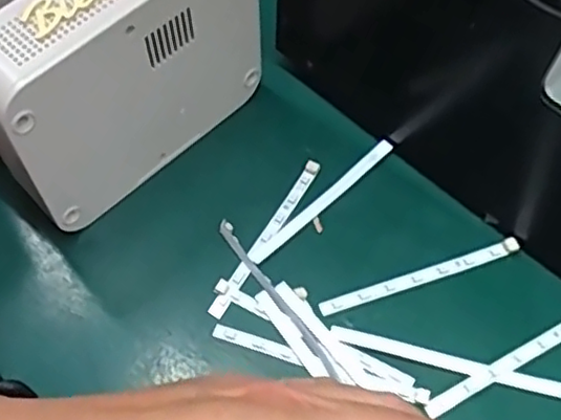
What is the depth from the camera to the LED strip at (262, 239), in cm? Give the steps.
Edge pixels: (315, 161), (210, 314)
Actual span parallel to the image plane ~ 8.4 cm
Apparent span = sqrt((315 - 210)**2 + (314 - 161)**2) = 186 px
Focal length ~ 680 px
Depth = focal length * actual span / apparent span = 680 * 8.4 / 186 = 30.7 cm
